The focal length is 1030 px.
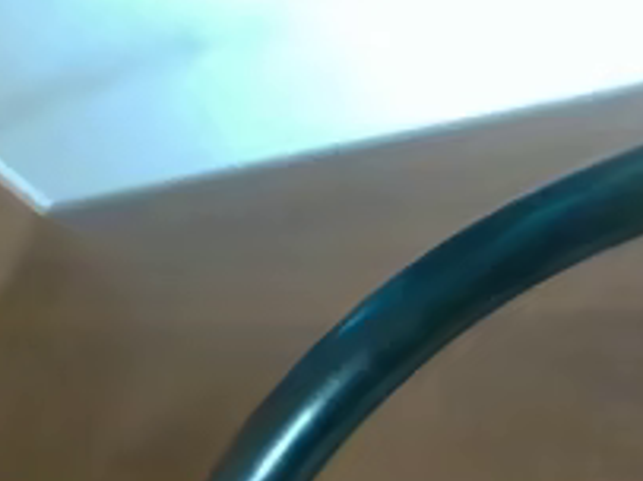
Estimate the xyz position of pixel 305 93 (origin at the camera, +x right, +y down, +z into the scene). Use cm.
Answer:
(-1.3, -10.3, 72.3)

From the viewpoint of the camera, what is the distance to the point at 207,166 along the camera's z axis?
0.868 m

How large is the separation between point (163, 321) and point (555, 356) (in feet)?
1.143

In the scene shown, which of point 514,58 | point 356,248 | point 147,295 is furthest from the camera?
point 147,295

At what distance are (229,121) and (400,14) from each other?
21.5 cm

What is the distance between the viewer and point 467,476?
0.494 meters

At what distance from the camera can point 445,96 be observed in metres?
0.668

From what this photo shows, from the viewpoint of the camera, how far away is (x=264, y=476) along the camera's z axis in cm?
7.7

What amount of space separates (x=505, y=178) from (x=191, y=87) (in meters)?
0.274

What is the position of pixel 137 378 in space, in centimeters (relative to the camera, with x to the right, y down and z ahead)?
(-13.5, 10.0, 74.2)

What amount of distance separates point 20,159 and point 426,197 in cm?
51.5

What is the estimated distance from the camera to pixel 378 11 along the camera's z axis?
0.624 metres

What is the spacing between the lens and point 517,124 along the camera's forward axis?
2.072 ft

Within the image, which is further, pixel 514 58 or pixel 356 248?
pixel 356 248

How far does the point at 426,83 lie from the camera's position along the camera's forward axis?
2.184ft

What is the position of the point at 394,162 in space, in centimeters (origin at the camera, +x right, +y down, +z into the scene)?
(4.6, -5.2, 69.5)

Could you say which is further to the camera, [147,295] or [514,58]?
[147,295]

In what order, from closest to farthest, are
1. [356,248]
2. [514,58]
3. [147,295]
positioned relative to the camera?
[514,58] < [356,248] < [147,295]

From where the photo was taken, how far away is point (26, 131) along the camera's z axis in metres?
0.954

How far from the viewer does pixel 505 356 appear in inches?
20.66

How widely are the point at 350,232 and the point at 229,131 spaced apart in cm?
17.8

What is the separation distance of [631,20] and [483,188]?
12.3 centimetres
